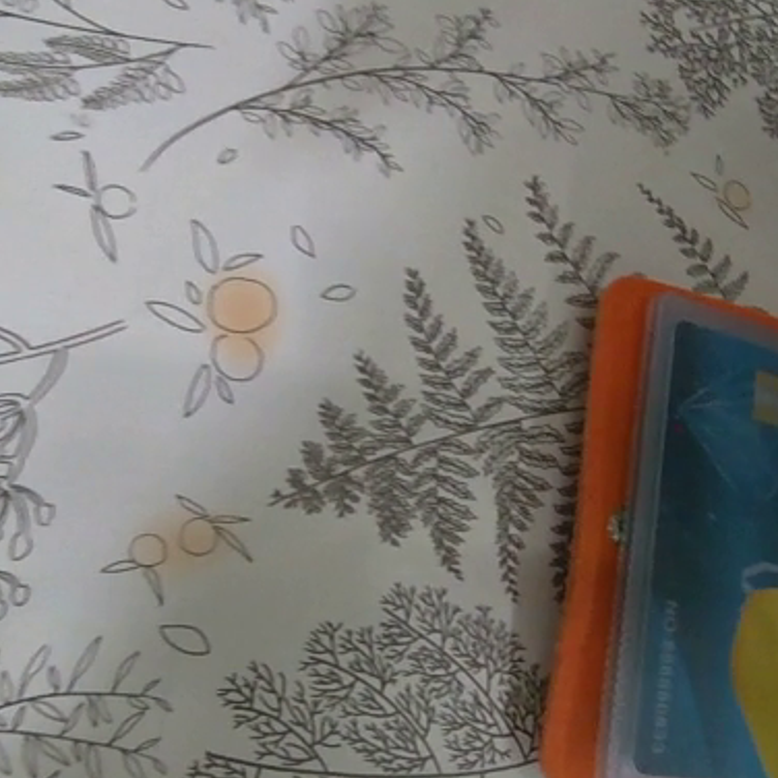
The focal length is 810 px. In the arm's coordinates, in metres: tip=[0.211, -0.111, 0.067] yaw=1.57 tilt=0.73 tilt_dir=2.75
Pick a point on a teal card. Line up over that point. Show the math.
Teal card: pixel (725, 468)
Spot straight below the gripper: (233, 595)
Gap right in the picture ≈ 0.097 m
Gap up in the picture ≈ 0.022 m
Picture right, in the arm's axes = (cos(yaw), sin(yaw)) = (cos(1.57), sin(1.57)) = (0.001, 1.000)
Picture up, in the arm's axes = (-sin(yaw), cos(yaw)) = (-1.000, 0.001)
Move = gap right × picture right + gap up × picture up = 0.097 × (0.001, 1.000) + 0.022 × (-1.000, 0.001) = (-0.022, 0.097) m
Target = tip + move = (0.211, -0.111) + (-0.022, 0.097) = (0.189, -0.014) m
Distance to move = √((-0.022)² + 0.097²) = 0.099 m
Lined up already (within 0.02 m)? 0.099 ≥ 0.02, so no
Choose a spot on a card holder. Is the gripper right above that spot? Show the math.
Card holder: pixel (683, 551)
Spot straight below the gripper: (233, 595)
Gap right in the picture ≈ 0.086 m
Gap up in the picture ≈ 0.006 m
Picture right, in the arm's axes = (cos(yaw), sin(yaw)) = (cos(1.57), sin(1.57)) = (0.001, 1.000)
Picture up, in the arm's axes = (-sin(yaw), cos(yaw)) = (-1.000, 0.001)
Move = gap right × picture right + gap up × picture up = 0.086 × (0.001, 1.000) + 0.006 × (-1.000, 0.001) = (-0.006, 0.086) m
Target = tip + move = (0.211, -0.111) + (-0.006, 0.086) = (0.205, -0.025) m
Distance to move = √((-0.006)² + 0.086²) = 0.086 m
Lined up (within 0.02 m)? 0.086 ≥ 0.02, so no
